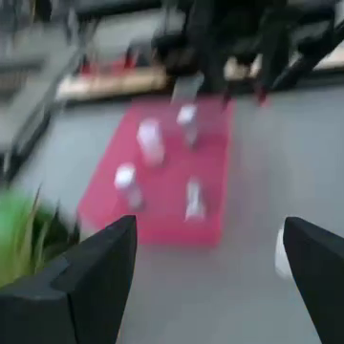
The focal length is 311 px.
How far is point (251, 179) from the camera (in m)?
0.457
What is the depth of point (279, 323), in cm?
31.4
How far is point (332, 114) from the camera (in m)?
0.528
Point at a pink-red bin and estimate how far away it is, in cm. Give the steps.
Pixel: (161, 191)
Edge pixels: (98, 165), (226, 174)
Apparent size = √((226 - 98)² + (174 - 165)²) = 128 px
Actual size ≈ 19.1 cm
Depth = focal length × actual size / apparent size = 311 × 19.1 / 128 = 46.4 cm
